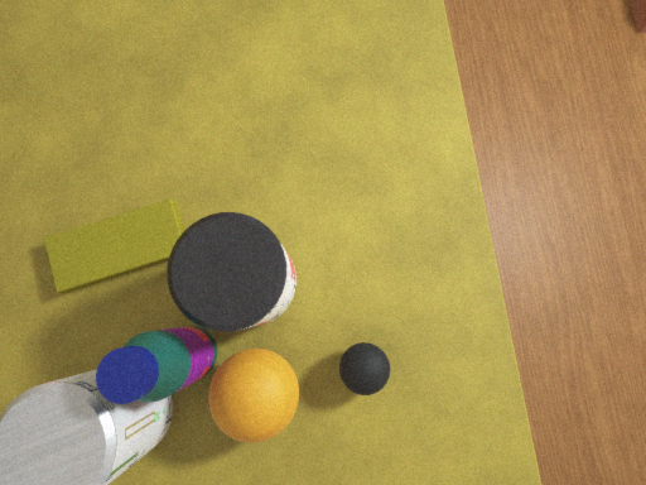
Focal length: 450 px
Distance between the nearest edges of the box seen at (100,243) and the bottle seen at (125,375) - 0.06 m
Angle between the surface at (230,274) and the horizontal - 0 degrees
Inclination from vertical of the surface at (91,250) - 90 degrees
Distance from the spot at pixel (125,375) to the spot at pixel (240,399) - 0.09 m
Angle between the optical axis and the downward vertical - 8 degrees
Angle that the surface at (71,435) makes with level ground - 0 degrees
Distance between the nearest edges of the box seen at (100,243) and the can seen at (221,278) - 0.02 m
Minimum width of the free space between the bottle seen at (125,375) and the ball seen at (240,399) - 0.01 m
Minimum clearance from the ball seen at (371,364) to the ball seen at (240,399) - 0.03 m
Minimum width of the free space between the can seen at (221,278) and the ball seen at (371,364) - 0.06 m
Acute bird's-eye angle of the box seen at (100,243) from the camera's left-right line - 18 degrees
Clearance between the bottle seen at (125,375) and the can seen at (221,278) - 0.02 m
